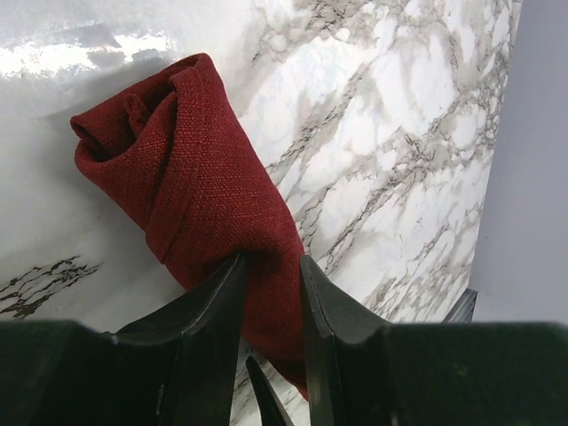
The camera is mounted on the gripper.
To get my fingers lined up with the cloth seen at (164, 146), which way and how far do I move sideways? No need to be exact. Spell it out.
left by three centimetres
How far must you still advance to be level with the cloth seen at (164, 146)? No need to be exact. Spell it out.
one centimetre
